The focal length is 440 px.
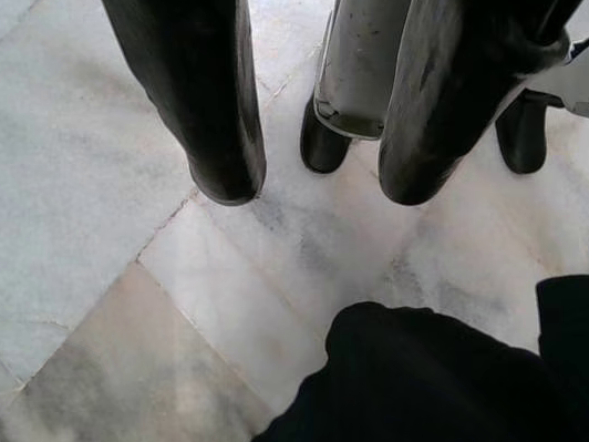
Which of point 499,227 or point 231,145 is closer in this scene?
point 231,145

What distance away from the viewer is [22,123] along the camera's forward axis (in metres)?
0.599

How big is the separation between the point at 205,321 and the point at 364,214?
0.272 m

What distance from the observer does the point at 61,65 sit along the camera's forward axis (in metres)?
0.599

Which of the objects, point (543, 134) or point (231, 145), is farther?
point (543, 134)

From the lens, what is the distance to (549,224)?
0.650 meters

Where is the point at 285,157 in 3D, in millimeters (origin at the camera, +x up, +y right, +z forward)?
(89, -13, 621)

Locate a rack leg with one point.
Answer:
(362, 40)

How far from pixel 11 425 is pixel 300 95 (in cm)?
60.0

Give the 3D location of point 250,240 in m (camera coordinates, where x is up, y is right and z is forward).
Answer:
(-0.028, -0.061, 0.622)

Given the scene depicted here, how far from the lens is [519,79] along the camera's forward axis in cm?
6.8

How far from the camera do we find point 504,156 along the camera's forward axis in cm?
64.3

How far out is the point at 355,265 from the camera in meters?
0.632

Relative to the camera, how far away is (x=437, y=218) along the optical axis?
0.638 meters

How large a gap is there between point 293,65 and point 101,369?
498 mm

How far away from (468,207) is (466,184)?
1.36 inches

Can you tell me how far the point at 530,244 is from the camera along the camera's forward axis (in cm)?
64.8

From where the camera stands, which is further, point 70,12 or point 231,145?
point 70,12
